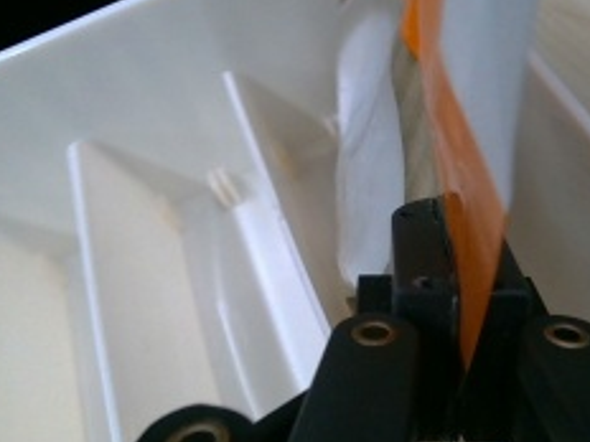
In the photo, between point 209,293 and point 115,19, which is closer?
point 115,19

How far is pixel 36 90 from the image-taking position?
0.579 feet

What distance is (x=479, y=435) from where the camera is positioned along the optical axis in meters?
0.078

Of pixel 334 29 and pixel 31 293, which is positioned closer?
pixel 334 29

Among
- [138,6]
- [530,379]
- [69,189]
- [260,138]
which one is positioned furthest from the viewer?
[69,189]

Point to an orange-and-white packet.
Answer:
[443, 90]

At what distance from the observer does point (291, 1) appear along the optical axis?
16.9 centimetres

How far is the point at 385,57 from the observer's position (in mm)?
131

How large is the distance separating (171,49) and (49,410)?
0.409 ft

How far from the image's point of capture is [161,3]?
0.163 meters

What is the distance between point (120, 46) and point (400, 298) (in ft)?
0.423

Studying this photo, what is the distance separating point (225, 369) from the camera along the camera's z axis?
0.200 meters

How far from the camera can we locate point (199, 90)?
7.42 inches

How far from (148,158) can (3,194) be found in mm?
48

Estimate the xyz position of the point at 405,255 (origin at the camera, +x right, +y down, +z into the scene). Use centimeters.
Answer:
(1.8, 0.6, 9.0)

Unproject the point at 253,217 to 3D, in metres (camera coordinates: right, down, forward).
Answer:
(-0.016, -0.002, 0.227)

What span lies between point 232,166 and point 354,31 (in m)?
0.087

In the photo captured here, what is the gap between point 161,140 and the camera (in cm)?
20.2
